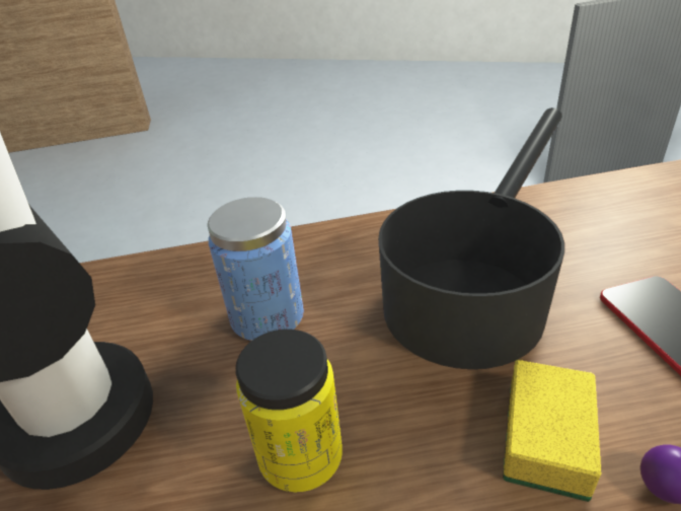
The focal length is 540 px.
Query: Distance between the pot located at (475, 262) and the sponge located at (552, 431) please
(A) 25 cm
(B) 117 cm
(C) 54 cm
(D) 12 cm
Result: A
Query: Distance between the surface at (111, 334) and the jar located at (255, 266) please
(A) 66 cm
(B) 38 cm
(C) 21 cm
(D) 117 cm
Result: C
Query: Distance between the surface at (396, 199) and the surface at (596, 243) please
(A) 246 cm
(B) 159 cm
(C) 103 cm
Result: B
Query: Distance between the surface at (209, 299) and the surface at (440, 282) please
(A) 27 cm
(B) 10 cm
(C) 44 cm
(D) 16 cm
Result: A
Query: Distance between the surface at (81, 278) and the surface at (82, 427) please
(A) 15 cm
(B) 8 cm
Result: A
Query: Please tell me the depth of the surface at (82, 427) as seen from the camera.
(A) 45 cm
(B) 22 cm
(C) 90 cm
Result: A
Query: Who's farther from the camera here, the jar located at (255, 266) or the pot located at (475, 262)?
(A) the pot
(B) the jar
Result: A
